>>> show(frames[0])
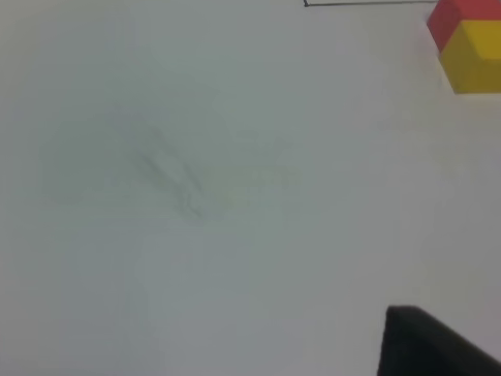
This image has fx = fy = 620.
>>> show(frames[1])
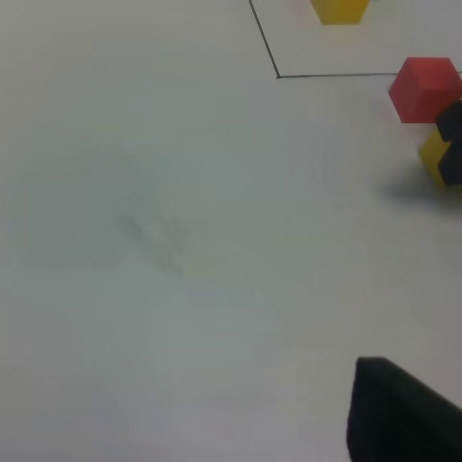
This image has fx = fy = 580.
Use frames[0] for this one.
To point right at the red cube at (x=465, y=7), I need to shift 19.7 centimetres right and 1.1 centimetres up.
